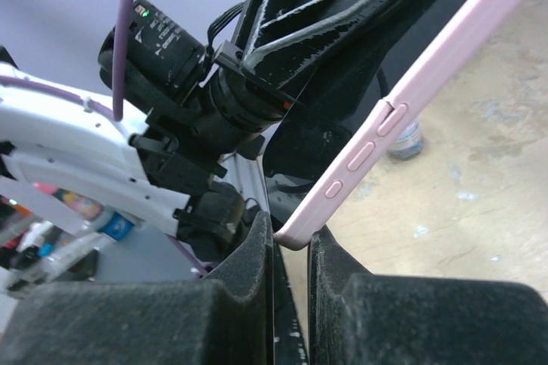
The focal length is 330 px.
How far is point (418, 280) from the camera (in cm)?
3.5
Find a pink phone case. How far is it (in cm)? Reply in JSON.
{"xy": [469, 30], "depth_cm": 8.2}
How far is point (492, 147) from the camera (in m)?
0.420
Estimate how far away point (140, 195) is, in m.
0.374
